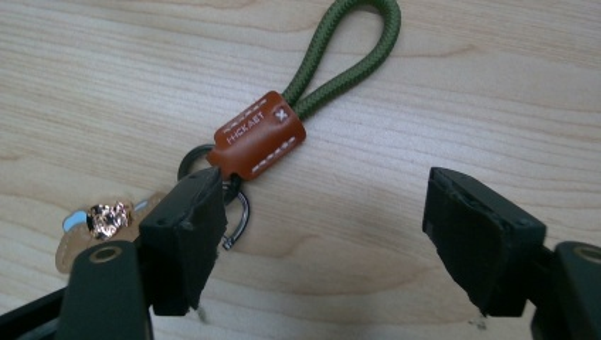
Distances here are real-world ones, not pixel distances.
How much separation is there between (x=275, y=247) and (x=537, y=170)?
0.117 meters

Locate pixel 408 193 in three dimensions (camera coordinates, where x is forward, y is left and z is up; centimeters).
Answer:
(13.2, -4.7, -1.0)

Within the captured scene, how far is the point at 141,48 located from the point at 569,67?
0.188 meters

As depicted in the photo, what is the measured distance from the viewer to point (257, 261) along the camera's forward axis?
132 millimetres

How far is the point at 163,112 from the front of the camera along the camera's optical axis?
13.6 centimetres

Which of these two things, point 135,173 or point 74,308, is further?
point 135,173

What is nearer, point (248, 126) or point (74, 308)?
point (74, 308)

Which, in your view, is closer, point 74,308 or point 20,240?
point 74,308

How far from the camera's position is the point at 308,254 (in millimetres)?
132

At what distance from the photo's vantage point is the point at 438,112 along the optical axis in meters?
0.133

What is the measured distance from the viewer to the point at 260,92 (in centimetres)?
13.5

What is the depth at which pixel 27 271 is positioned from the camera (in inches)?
5.29

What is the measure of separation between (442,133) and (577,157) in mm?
58

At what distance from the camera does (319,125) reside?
0.134 metres

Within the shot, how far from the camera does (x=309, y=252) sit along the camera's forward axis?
0.132 m

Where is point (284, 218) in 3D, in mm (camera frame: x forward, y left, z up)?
(133, 7, -21)

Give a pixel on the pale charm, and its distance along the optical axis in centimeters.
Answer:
(91, 218), 12.9 centimeters

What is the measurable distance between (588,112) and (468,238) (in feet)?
0.353
